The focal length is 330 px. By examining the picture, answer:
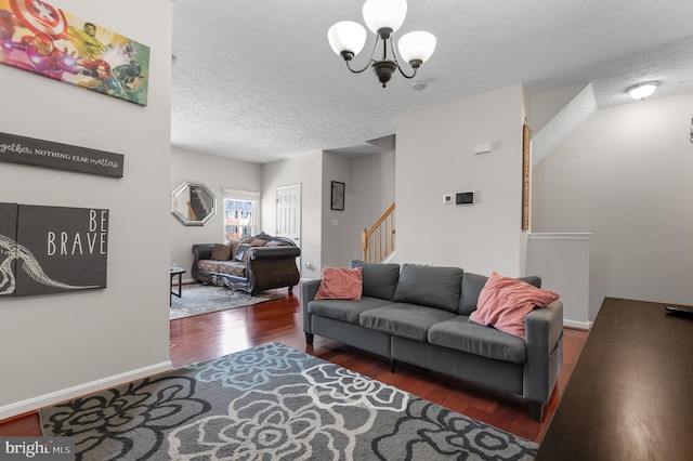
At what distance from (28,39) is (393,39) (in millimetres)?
2590

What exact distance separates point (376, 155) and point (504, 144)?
3600 millimetres

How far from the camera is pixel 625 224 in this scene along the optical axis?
4273mm

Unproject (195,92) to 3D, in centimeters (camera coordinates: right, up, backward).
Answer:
(-184, 168, -397)

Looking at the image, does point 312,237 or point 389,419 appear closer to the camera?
point 389,419

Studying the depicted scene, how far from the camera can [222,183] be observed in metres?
7.34

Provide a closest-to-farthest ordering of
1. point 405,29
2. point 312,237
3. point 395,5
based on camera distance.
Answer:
point 395,5 < point 405,29 < point 312,237

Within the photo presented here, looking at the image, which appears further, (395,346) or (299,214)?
(299,214)

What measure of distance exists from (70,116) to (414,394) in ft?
9.48

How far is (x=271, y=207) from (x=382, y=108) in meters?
4.28

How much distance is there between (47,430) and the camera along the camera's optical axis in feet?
5.73

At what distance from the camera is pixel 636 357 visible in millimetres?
935

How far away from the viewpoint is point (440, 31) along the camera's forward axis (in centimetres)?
276

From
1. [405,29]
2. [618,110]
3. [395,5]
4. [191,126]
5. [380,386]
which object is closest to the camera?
[395,5]

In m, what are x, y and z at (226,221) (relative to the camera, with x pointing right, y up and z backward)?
(-2.75, 0.21, -7.47)

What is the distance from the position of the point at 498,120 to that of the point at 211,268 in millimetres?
5301

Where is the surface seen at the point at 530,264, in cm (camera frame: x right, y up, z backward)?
(228, -42, -404)

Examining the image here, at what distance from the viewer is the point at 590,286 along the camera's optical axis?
179 inches

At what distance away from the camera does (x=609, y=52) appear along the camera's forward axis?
120 inches

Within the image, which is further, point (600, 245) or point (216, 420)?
point (600, 245)

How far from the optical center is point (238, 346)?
308 cm

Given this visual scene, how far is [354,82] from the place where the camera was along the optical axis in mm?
3703

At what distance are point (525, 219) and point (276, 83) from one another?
3.32 metres
